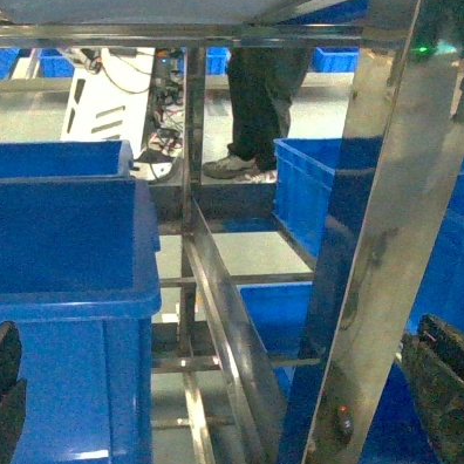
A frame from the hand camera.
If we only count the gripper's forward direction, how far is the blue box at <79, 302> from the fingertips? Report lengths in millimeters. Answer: 171 millimeters
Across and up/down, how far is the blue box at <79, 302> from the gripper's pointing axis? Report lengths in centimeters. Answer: 7.4 centimeters left; 13.8 centimeters down
